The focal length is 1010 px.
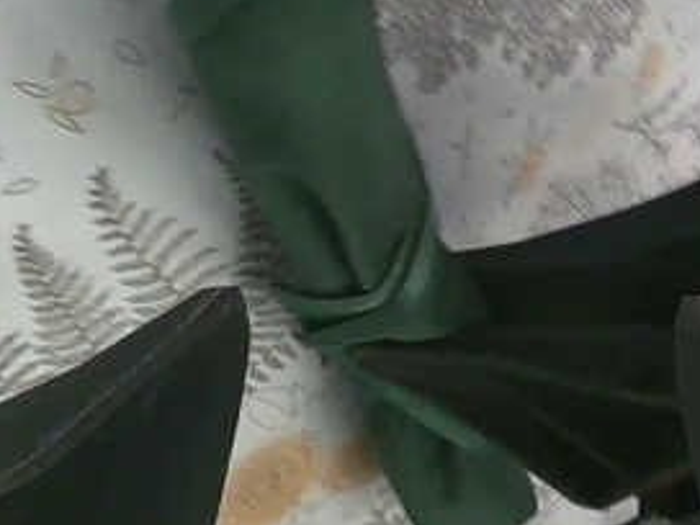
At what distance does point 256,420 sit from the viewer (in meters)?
0.307

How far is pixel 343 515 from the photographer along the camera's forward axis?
36.9 centimetres

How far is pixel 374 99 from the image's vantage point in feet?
0.668

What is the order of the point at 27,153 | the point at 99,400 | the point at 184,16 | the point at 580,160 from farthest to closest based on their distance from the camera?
the point at 580,160
the point at 27,153
the point at 184,16
the point at 99,400

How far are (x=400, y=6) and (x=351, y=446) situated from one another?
15.9 centimetres

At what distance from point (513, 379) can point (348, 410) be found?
9.8cm

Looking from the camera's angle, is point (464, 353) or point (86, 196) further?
point (464, 353)

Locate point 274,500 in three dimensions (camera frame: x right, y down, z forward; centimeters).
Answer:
(-2.3, 7.6, 33.5)

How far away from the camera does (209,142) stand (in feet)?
0.781

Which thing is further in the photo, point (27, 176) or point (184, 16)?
point (27, 176)

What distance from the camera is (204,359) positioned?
0.434ft

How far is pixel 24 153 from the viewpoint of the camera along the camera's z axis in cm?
21.0

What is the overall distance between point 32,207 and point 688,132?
0.863 feet

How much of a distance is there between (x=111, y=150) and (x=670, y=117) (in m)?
0.228

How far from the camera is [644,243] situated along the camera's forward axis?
0.243m

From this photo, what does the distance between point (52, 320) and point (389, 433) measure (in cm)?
11.2

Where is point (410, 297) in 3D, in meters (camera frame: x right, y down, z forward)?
(0.015, 0.008, 0.237)

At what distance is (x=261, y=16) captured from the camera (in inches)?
7.00

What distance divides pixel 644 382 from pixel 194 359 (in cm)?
12.8

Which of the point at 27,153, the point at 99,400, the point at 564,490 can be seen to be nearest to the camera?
the point at 99,400

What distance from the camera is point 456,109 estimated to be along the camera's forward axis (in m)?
0.287

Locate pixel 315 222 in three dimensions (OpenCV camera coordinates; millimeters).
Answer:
(-7, -8, 211)

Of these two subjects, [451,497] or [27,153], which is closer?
[27,153]
